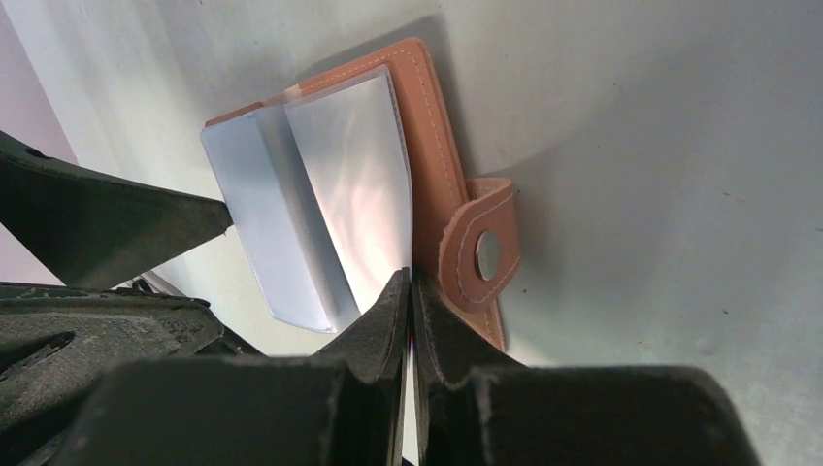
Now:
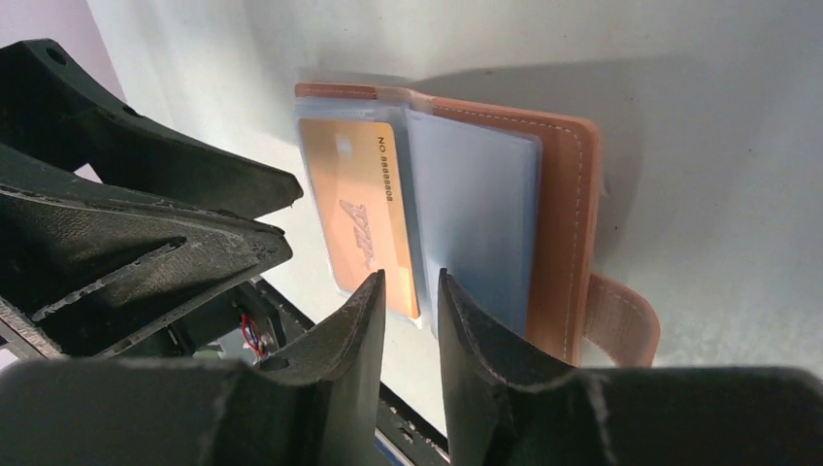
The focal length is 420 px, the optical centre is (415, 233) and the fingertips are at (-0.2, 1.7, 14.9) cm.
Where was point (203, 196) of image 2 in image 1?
[129, 235]
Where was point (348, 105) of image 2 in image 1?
[241, 117]
